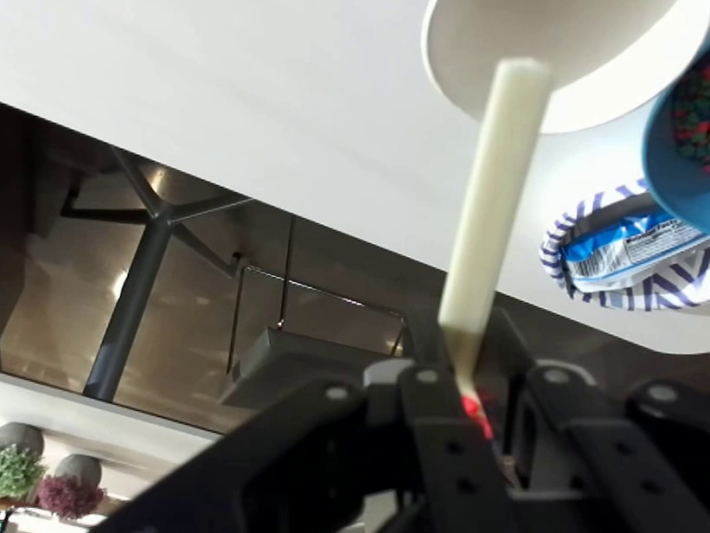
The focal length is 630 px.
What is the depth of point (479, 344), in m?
0.156
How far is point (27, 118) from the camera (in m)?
1.542
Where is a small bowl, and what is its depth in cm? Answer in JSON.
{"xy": [611, 24], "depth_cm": 24.1}
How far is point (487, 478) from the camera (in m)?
0.090
